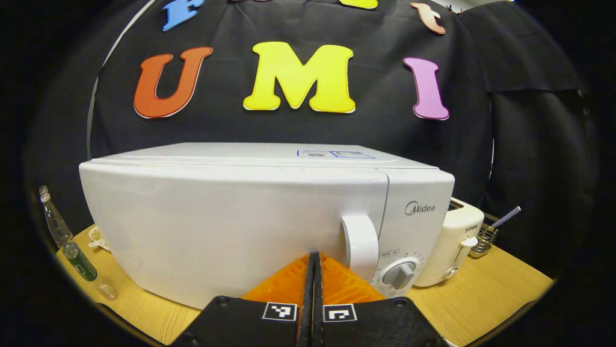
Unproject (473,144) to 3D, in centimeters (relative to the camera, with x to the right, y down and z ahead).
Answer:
(65.8, -12.8, 55.1)

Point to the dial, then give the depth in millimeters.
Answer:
(398, 274), 143 millimeters

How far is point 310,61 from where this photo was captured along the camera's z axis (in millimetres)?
509

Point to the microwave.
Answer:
(227, 220)

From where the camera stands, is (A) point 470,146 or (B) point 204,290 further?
(A) point 470,146

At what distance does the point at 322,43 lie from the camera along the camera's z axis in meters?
0.502

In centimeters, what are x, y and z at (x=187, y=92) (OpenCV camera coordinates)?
(-38.0, -27.8, 46.1)

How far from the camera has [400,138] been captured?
1.770 feet

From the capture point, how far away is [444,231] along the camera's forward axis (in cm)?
19.7

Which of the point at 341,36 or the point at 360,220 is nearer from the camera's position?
the point at 360,220

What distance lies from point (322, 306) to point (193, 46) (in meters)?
0.792

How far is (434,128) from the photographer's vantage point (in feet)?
1.773

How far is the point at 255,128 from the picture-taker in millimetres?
521

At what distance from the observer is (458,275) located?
234 millimetres

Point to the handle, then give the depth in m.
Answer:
(360,245), 0.114 m

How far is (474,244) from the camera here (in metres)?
0.181

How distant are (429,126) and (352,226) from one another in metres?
0.605

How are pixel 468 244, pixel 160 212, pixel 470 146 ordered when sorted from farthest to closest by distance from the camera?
pixel 470 146, pixel 468 244, pixel 160 212

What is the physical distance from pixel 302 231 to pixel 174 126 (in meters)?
0.568

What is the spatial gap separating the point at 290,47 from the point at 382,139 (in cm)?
44.9
